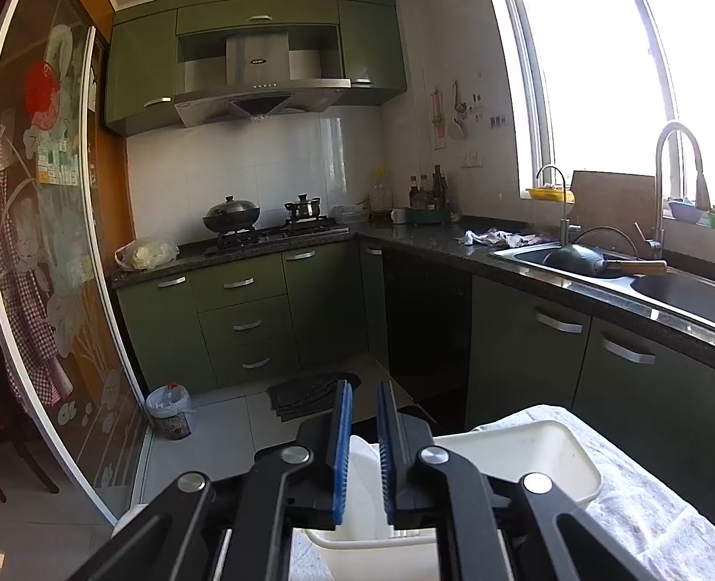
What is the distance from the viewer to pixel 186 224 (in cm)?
186.9

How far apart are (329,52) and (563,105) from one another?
1.407 metres

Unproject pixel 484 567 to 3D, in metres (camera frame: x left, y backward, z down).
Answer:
(-0.024, -0.042, 0.051)

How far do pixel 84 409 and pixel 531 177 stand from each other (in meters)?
2.061

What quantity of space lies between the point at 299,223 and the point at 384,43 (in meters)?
1.278

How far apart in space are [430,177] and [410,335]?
3.209 feet

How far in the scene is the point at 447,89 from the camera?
1.549m

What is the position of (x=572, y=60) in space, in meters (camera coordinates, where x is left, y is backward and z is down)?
(-0.927, -0.963, -1.031)

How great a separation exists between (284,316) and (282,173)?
0.958 meters

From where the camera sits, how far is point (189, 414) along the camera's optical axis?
4.721 ft

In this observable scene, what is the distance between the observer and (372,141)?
7.206ft

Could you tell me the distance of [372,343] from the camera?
6.123 ft

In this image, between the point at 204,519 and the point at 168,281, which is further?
the point at 168,281

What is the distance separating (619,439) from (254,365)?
165.2 cm

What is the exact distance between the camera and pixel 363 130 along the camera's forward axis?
2.155m

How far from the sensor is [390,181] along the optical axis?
222.7 cm

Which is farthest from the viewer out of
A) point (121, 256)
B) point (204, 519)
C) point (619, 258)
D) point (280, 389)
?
point (280, 389)

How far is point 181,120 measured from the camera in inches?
64.89

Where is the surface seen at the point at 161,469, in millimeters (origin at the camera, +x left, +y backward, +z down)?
(902, -1157, 797)

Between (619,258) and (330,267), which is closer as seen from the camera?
(619,258)

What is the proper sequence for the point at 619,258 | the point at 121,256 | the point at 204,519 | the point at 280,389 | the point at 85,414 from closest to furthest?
the point at 204,519
the point at 619,258
the point at 85,414
the point at 121,256
the point at 280,389

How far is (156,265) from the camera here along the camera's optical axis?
1.444 meters

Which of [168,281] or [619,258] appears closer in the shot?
[619,258]
